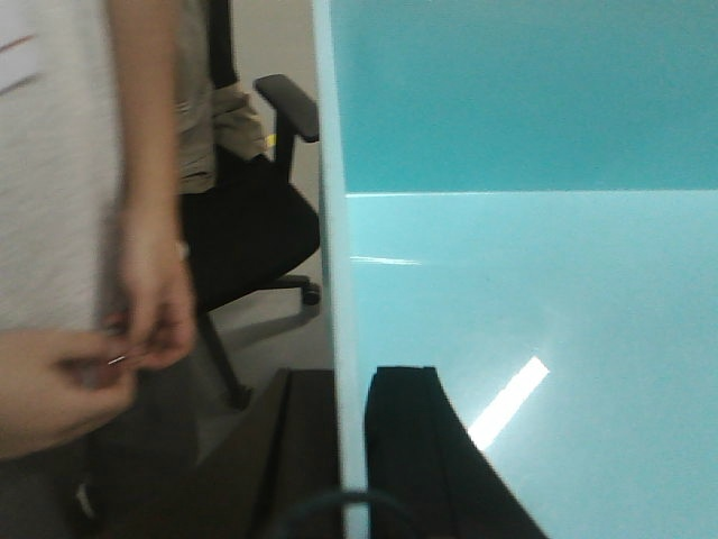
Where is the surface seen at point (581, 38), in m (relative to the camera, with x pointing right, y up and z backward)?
(0.094, 0.082, -0.223)

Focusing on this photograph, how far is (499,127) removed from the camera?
24.3 cm

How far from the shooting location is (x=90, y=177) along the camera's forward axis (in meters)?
0.451

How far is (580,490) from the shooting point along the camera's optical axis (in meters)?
0.199

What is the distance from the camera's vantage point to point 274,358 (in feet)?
4.802

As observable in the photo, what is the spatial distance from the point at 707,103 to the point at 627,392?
130 millimetres

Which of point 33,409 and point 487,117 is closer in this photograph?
point 487,117

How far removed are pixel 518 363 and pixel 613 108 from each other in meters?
0.118

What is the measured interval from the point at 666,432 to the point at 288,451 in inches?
6.90

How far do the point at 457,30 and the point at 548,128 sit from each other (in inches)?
2.44

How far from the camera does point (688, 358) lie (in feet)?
0.703

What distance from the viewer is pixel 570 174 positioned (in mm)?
248

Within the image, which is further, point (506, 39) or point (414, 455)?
point (506, 39)

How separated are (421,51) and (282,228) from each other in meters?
0.928

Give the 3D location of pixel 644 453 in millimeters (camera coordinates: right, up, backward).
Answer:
(108, -76, -203)

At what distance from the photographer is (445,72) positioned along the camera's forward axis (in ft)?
0.745

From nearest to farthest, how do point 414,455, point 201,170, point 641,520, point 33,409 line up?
point 414,455
point 641,520
point 33,409
point 201,170

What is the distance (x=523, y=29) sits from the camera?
0.219 meters

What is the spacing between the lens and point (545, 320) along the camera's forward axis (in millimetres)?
218

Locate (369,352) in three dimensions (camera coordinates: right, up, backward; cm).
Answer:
(0.9, -4.1, -21.3)

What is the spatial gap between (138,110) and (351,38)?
35.5 cm

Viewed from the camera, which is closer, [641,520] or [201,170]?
[641,520]

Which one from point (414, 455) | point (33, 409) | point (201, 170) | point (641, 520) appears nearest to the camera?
point (414, 455)
